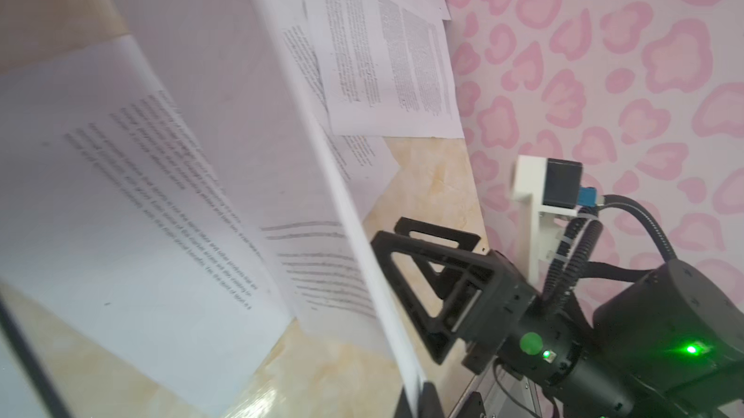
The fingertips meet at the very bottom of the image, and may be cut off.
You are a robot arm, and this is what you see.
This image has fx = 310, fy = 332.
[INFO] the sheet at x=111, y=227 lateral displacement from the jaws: left: 17.7 centimeters
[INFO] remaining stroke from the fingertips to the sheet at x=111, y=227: 10.4 centimeters
